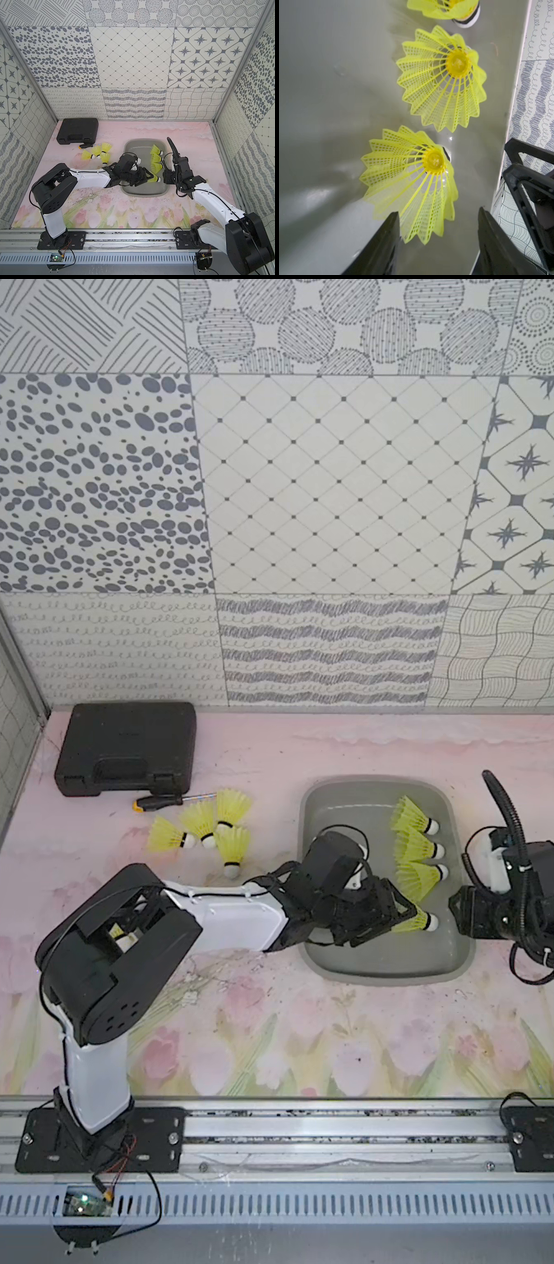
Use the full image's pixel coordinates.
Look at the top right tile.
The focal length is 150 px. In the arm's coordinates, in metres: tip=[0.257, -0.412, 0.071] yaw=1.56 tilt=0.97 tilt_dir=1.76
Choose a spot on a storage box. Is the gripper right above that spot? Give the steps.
Storage box: at (294, 118)
Spot straight below the gripper: (391, 192)
Error right in the image ≈ -0.044 m
Error up in the image ≈ 0.062 m
Image right, in the arm's axes = (cos(yaw), sin(yaw)) = (cos(1.56), sin(1.56)) = (0.011, 1.000)
Image up, in the arm's axes = (-sin(yaw), cos(yaw)) = (-1.000, 0.011)
Move = error right · image right + error up · image up = -0.044 · (0.011, 1.000) + 0.062 · (-1.000, 0.011) = (-0.062, -0.043) m
New position = tip + move = (0.257, -0.412) + (-0.062, -0.043) = (0.195, -0.455) m
Length of the move = √((-0.062)² + (-0.043)²) = 0.075 m
Lined up (within 0.02 m)? 0.075 ≥ 0.02, so no
